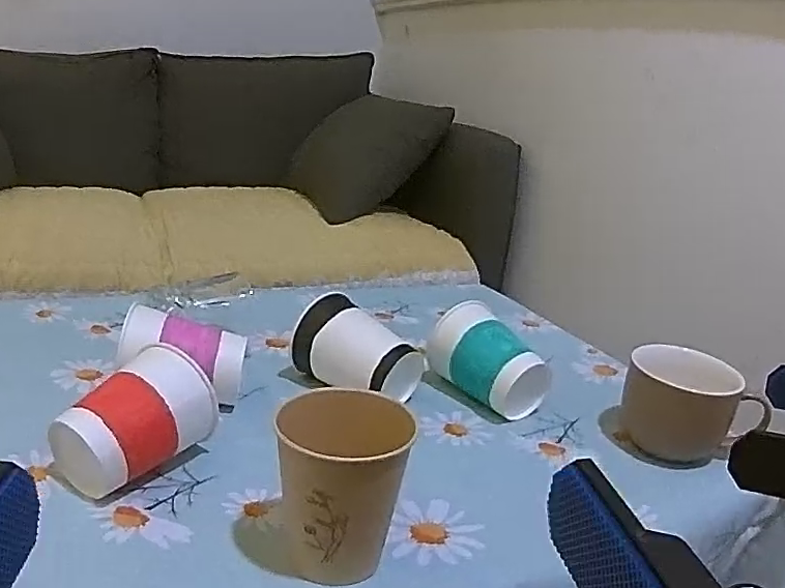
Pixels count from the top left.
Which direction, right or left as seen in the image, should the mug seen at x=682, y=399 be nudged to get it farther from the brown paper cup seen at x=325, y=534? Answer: right
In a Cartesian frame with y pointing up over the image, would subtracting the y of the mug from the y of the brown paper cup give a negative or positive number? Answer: negative
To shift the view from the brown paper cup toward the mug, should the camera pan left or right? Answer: right
